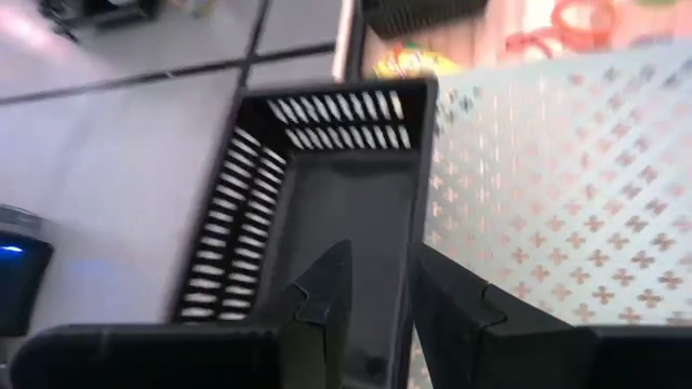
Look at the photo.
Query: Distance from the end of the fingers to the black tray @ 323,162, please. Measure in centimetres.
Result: 12.4 centimetres.
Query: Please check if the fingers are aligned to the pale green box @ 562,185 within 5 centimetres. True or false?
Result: false
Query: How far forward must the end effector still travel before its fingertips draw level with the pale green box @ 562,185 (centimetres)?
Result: 6.5 centimetres or so.
